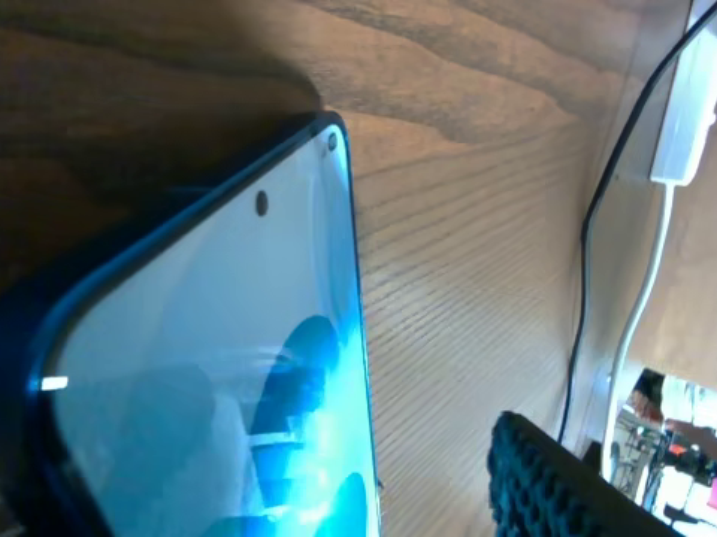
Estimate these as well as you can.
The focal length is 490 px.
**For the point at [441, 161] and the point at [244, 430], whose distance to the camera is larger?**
the point at [441, 161]

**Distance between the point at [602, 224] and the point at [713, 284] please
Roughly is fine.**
60 cm

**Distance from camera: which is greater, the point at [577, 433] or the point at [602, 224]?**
the point at [577, 433]

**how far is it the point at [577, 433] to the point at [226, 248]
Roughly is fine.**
48 cm

